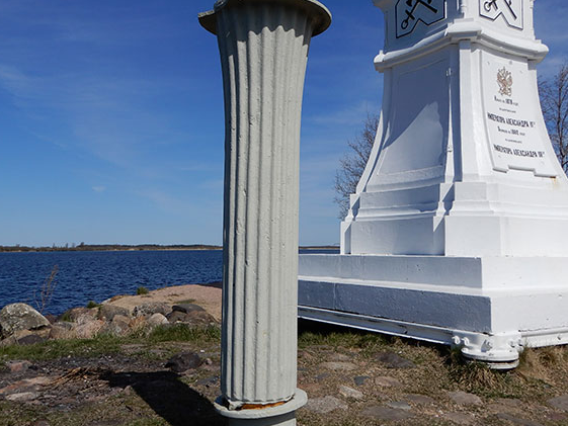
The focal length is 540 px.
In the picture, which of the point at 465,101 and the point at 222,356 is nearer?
the point at 222,356

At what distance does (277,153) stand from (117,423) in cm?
225

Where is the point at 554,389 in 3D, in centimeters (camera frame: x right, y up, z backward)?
(246, -161, -492)

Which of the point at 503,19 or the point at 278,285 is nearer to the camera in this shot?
the point at 278,285

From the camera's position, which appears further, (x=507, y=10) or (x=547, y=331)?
(x=507, y=10)

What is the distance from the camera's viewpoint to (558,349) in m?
5.77

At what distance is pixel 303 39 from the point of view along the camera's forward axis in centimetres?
331

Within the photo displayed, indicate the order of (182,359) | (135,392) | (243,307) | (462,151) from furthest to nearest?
(462,151) → (182,359) → (135,392) → (243,307)

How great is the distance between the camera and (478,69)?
26.3 feet

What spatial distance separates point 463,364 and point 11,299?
25674 millimetres

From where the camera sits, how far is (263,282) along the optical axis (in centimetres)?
303

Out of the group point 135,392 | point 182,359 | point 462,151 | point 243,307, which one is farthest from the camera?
point 462,151

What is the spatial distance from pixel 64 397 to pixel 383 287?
3.84 m

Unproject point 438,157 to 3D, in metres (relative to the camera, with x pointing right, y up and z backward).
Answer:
(2.31, 0.83, -8.02)

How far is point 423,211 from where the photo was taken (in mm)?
7748

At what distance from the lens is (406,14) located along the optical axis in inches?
352

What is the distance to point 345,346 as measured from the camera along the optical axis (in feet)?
21.8

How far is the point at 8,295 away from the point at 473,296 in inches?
1085

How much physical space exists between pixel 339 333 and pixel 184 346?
2.09 metres

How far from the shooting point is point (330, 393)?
4.64 m

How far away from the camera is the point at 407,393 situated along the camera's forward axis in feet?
15.6

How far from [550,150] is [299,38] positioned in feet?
21.8

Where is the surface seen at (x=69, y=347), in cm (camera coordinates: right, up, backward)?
(-265, -166, -660)
